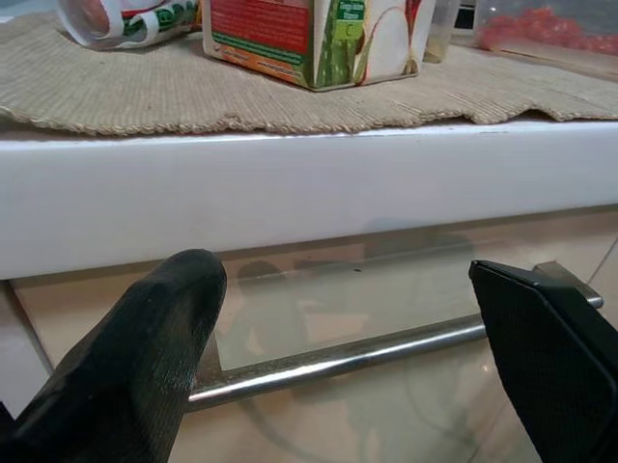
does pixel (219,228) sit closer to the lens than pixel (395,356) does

Yes.

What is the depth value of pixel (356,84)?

158 millimeters.

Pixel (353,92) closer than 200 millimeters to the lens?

Yes.

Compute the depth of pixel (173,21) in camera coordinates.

192 millimeters.

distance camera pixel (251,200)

120 millimeters.

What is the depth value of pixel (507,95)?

161 millimeters.

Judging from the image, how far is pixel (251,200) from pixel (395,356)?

110 millimeters.

